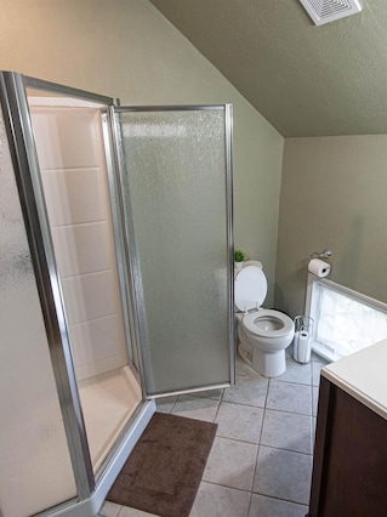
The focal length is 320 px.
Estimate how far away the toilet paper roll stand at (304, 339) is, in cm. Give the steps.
Opposite edges: (303, 315), (301, 364)
Real size ≈ 39.4 cm
Size in the image = √((303 − 301)² + (364 − 315)²) = 49 px
Depth = focal length × real size ÷ size in the image = 320 × 39.4 ÷ 49 = 257.3 cm
